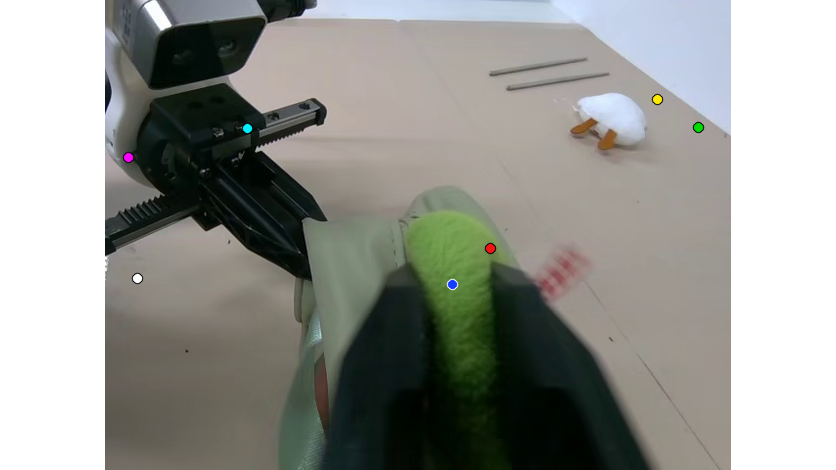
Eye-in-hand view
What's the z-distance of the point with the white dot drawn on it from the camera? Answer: 26 centimetres.
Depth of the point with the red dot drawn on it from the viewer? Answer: 9 centimetres.
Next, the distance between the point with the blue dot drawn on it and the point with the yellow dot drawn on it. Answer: 65 centimetres.
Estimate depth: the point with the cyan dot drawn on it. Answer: 17 centimetres.
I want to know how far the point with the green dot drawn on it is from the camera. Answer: 53 centimetres.
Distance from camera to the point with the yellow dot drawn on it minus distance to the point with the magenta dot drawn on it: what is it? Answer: 40 centimetres.
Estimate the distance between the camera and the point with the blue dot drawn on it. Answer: 8 centimetres.
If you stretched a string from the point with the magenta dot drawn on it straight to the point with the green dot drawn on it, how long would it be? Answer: 65 centimetres.
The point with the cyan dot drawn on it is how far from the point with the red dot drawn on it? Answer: 13 centimetres.
